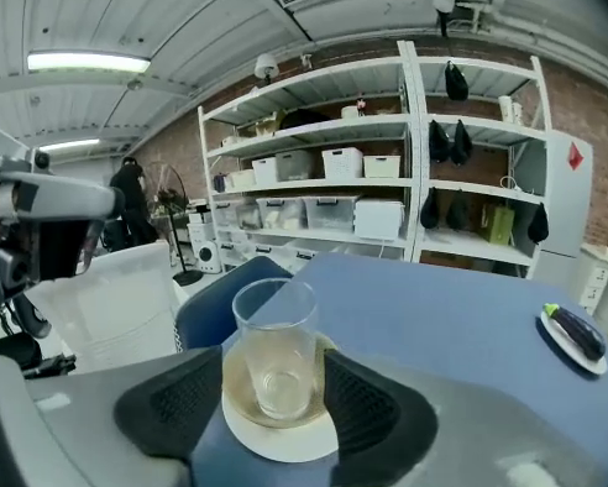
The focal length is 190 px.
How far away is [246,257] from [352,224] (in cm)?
112.9

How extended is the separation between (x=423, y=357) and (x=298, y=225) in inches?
57.68

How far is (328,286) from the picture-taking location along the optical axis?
40.3cm

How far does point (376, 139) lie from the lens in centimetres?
166.3

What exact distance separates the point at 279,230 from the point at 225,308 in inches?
54.55

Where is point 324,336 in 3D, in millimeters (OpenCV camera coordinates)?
(25, 101, 192)

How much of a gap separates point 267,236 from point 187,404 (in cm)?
189.0

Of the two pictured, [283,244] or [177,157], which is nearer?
[283,244]

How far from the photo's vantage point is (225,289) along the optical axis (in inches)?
13.73

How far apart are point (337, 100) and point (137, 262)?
2093mm

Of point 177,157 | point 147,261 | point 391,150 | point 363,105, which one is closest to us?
point 147,261

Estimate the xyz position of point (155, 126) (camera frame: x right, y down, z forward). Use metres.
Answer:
(-2.909, -2.507, 2.779)

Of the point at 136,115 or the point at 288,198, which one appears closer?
the point at 288,198

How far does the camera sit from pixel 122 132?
106.15 inches

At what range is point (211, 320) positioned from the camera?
30.0 cm

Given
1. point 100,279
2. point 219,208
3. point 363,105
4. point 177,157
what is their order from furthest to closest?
point 177,157
point 219,208
point 363,105
point 100,279

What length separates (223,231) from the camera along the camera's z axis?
80.27 inches

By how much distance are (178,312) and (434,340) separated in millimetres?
414

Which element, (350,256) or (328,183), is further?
(328,183)

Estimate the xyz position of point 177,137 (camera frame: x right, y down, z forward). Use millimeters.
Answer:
(-2230, -2018, 2730)

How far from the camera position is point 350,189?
1.885 metres

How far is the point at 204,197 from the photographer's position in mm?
2863

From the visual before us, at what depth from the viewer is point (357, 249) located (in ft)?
4.923
